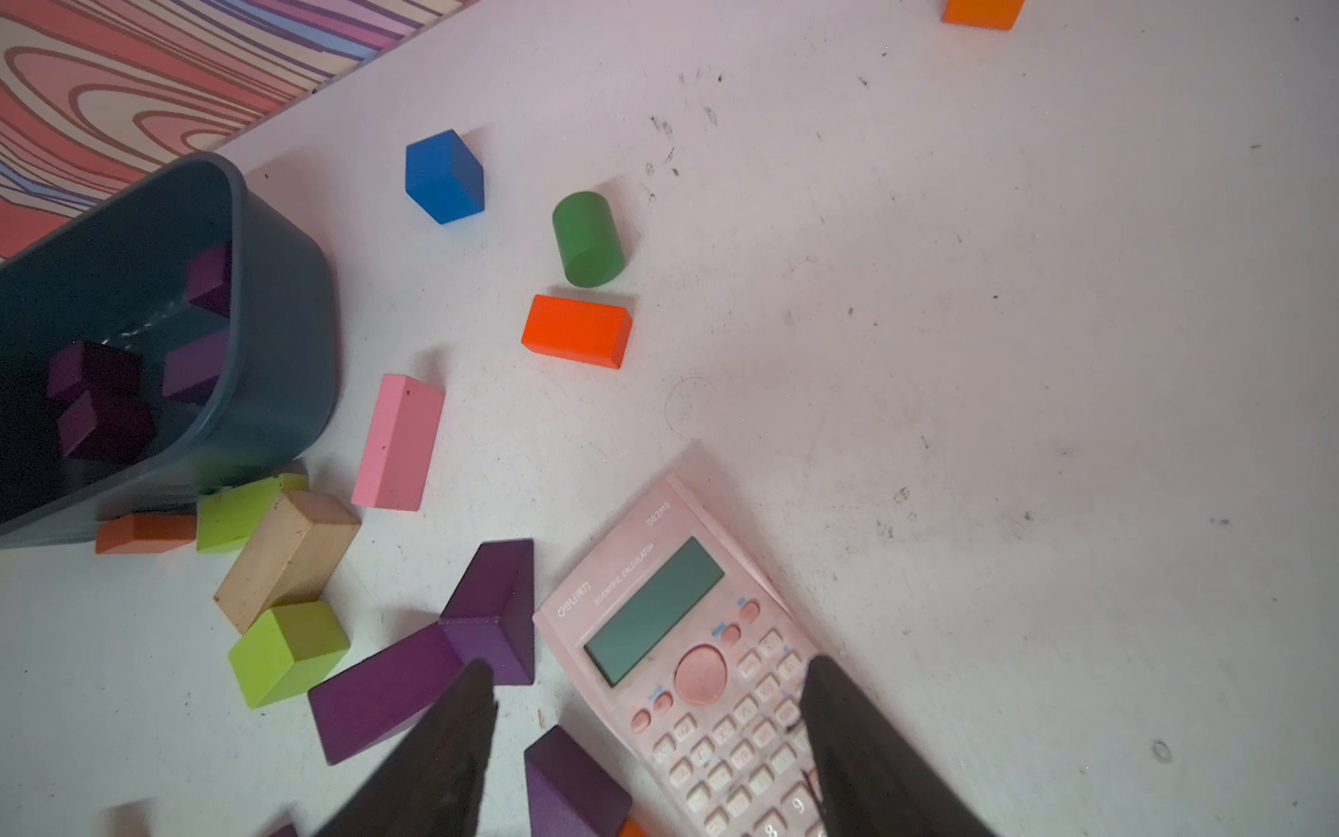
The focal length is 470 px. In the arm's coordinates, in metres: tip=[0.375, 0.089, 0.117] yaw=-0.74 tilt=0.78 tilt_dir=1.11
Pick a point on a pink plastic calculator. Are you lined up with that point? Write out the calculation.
Pink plastic calculator: pixel (651, 608)
Where the gripper would land if lowered vertically: (712, 629)
Offset right in the picture ≈ -0.024 m
Offset up in the picture ≈ 0.007 m
Picture right, in the arm's axes = (cos(yaw), sin(yaw)) = (cos(-0.74), sin(-0.74)) = (0.738, -0.674)
Picture up, in the arm's axes = (-sin(yaw), cos(yaw)) = (0.674, 0.738)
Move = offset right · picture right + offset up · picture up = -0.024 · (0.738, -0.674) + 0.007 · (0.674, 0.738) = (-0.013, 0.021) m
Goal = tip + move = (0.375, 0.089) + (-0.013, 0.021) = (0.362, 0.110) m
Distance to move = √((-0.013)² + 0.021²) = 0.025 m
Lined up (within 0.02 m)? 0.025 ≥ 0.02, so no
